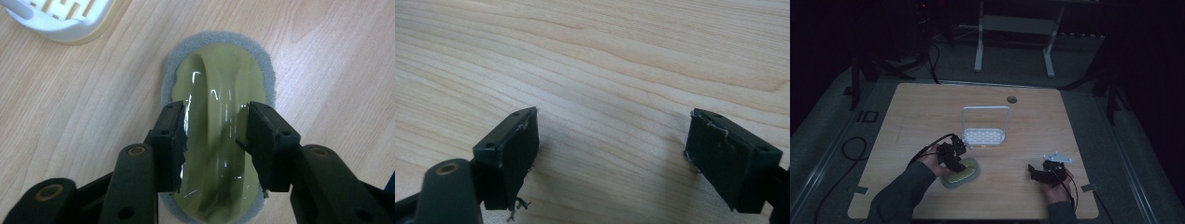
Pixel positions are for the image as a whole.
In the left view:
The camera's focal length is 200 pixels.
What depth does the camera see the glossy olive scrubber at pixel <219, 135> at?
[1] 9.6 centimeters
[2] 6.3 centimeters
[1] 9.6 centimeters
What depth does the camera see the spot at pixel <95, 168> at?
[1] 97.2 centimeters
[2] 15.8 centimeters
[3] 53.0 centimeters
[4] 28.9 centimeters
[2] 15.8 centimeters
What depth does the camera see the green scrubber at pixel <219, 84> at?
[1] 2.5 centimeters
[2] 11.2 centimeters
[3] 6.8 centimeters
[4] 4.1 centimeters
[2] 11.2 centimeters
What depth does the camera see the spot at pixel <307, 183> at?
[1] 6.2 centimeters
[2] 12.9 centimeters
[1] 6.2 centimeters
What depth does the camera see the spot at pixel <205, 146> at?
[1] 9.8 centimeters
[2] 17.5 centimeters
[1] 9.8 centimeters
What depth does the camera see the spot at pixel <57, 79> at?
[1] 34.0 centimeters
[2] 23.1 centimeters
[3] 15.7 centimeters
[3] 15.7 centimeters
